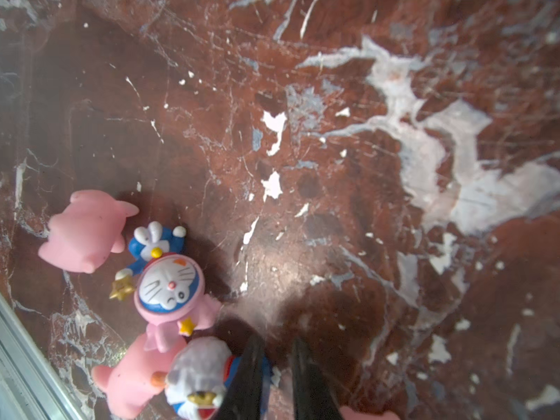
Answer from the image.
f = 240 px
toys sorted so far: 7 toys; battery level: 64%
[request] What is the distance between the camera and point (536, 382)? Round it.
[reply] Approx. 7 cm
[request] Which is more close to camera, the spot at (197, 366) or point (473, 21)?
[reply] Point (473, 21)
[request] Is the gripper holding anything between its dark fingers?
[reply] No, nothing is between them
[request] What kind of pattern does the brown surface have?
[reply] It has a marbled pattern with irregular white and grey patches and thin veins.
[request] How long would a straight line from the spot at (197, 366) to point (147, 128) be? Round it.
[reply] Approx. 11 cm
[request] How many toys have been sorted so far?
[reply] 7 toys
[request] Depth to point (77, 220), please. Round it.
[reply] Approx. 11 cm
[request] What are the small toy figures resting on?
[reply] A reddish-brown marbled surface
